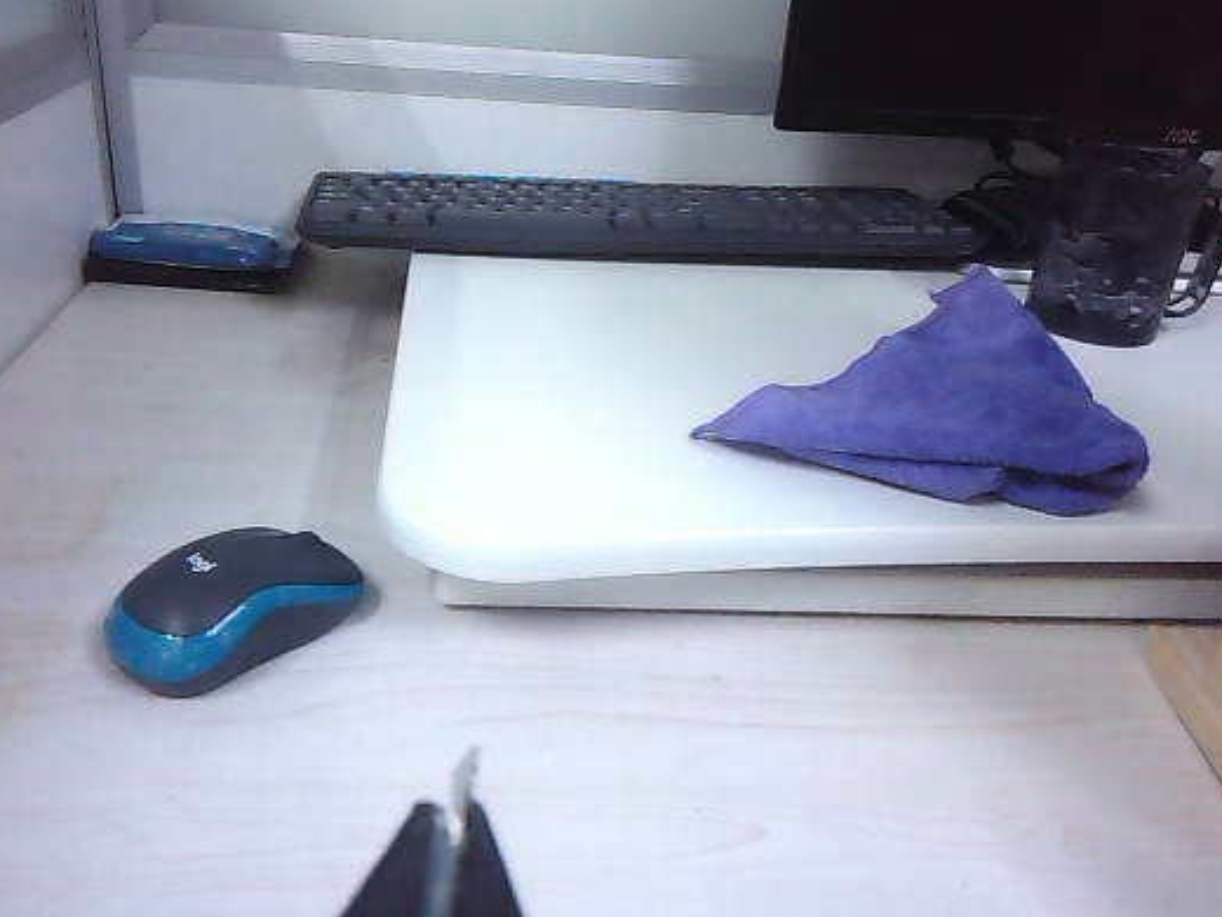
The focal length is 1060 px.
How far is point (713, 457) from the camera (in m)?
0.44
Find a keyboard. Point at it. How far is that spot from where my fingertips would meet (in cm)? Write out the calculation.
Where the fingertips would meet: pixel (453, 839), depth ≈ 9.5 cm
Keyboard: pixel (572, 219), depth ≈ 69.1 cm
Ahead = object depth - fingertip depth = 69.1 - 9.5 = 59.6 cm
Right of the fingertips ≈ 1.8 cm
Down from the fingertips ≈ -16.3 cm
Distance = √(ahead² + right² + down²) = √(59.6² + 1.8² + (-16.3)²) = 61.8 cm
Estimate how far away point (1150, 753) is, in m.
0.39
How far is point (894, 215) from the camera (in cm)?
73.6
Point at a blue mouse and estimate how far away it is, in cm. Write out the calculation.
Pixel: (243, 596)
Opposite edges: (113, 660), (335, 548)
Apparent size = √((335 - 113)² + (660 - 548)²) = 249 px
Real size ≈ 8.4 cm
Distance from the camera = focal length × real size / apparent size = 1060 × 8.4 / 249 = 35.8 cm
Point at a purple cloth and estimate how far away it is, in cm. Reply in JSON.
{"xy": [964, 407], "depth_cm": 43.3}
